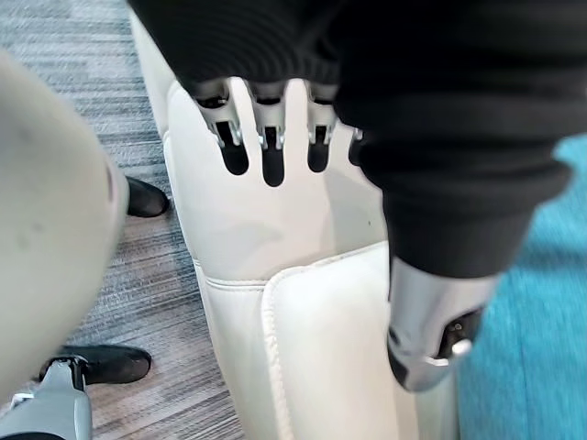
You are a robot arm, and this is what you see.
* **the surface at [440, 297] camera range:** 7.0 cm.
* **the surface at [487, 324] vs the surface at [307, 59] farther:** The surface at [487, 324].
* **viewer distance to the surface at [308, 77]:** 7.4 cm.
